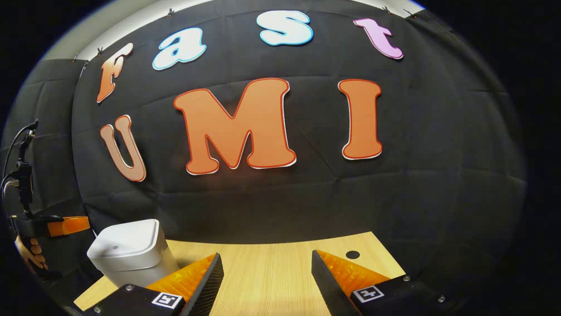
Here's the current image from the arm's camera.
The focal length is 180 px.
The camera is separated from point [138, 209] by 0.50 meters.
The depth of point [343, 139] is 0.52 meters.
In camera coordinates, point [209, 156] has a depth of 0.48 meters.
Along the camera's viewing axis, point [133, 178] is 0.46 meters out.
